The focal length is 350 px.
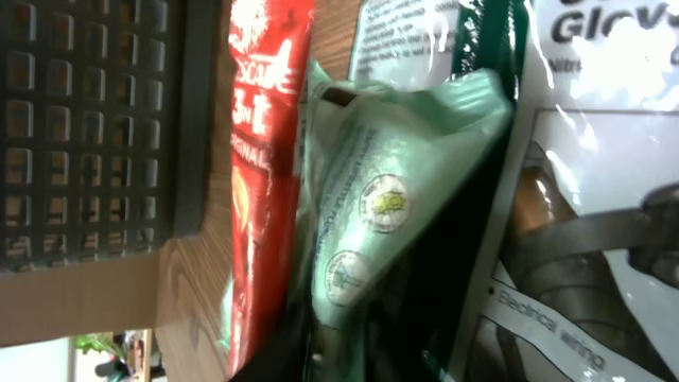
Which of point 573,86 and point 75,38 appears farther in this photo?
point 75,38

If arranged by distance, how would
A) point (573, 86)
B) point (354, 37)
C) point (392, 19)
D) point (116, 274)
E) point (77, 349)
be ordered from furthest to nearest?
point (77, 349)
point (116, 274)
point (354, 37)
point (392, 19)
point (573, 86)

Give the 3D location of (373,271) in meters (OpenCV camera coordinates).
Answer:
(0.008, 0.018, 0.075)

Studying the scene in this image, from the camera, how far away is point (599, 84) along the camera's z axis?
0.060 meters

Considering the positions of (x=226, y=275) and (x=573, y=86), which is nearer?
(x=573, y=86)

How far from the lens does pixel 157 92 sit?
316 millimetres

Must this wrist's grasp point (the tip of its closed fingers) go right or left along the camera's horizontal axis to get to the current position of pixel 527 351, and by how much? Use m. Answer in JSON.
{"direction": "right", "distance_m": 0.039}

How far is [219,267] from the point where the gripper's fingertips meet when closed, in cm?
23.6

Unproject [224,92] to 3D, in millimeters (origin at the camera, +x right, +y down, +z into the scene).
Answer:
(-99, -87, 305)

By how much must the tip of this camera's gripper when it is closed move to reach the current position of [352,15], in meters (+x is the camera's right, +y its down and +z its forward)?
(0.007, -0.110, 0.053)

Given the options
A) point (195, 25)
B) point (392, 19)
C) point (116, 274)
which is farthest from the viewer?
point (116, 274)

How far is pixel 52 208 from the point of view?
0.276 meters

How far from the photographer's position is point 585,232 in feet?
0.199

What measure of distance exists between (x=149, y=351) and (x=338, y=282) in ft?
6.226

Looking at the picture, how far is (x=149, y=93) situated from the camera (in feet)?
1.021

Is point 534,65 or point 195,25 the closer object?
point 534,65

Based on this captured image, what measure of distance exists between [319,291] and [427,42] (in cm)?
7.3

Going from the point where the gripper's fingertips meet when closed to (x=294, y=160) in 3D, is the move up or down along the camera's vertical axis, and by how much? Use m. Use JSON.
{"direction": "up", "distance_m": 0.041}

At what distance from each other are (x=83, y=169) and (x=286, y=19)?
0.296 m

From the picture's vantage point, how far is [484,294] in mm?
79

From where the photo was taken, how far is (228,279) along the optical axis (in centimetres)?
27.9

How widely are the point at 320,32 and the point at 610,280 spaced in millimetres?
157

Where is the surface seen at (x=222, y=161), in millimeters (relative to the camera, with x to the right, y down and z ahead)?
(-100, -25, 304)

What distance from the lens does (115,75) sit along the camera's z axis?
29.2 centimetres

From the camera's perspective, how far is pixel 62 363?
1.994 metres

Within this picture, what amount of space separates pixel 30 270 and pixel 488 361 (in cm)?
36.2

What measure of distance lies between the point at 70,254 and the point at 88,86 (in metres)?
0.144
